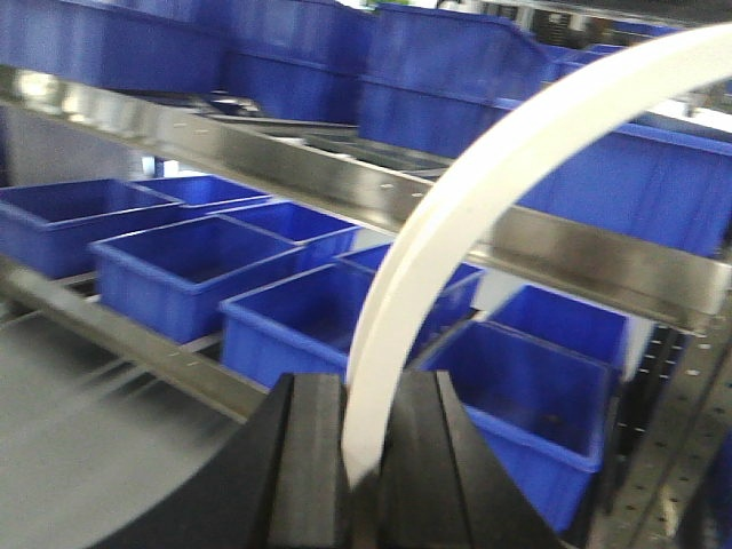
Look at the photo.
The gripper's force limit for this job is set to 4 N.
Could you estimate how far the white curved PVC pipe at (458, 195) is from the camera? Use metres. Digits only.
0.09
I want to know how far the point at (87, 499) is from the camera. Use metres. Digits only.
1.37
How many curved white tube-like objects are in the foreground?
One
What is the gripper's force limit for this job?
4 N
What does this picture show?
A curved white tube-like object stands in front of a metal rack holding blue plastic bins.
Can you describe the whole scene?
A metal shelving rack holds blue plastic bins on more than one level, and the bins on the lower level look empty. In front of it, a smooth white curved object rises from dark gripper fingers at the bottom and sweeps toward the upper right. A plain grey surface fills the lower left.
